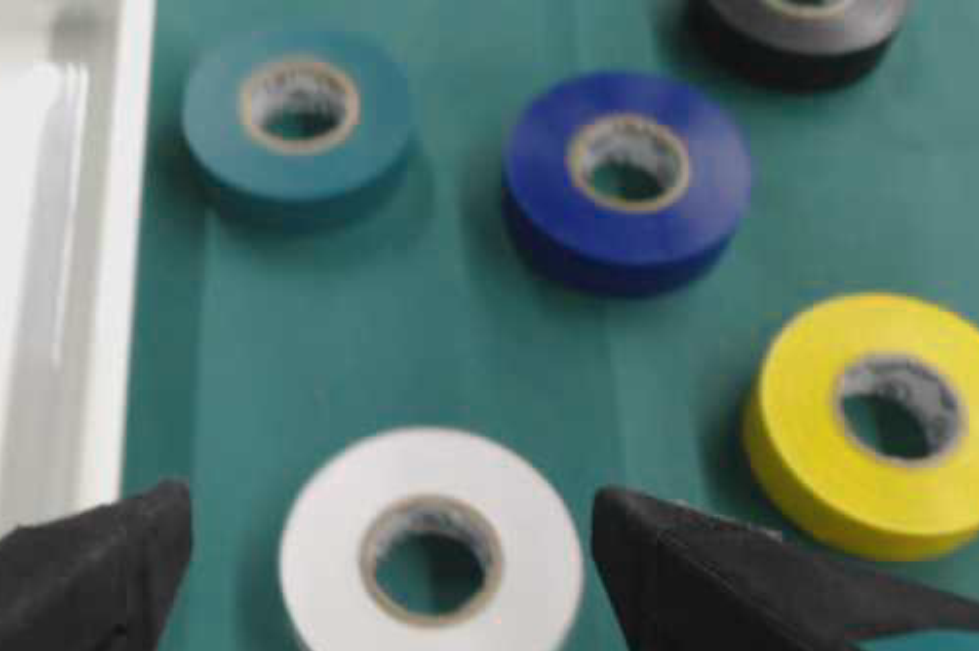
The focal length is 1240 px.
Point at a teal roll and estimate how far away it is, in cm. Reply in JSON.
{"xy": [295, 117], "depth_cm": 40.4}
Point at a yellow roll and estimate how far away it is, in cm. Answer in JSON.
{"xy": [872, 505], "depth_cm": 32.4}
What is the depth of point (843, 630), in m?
0.103
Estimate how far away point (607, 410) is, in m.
0.358
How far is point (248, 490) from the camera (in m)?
0.342
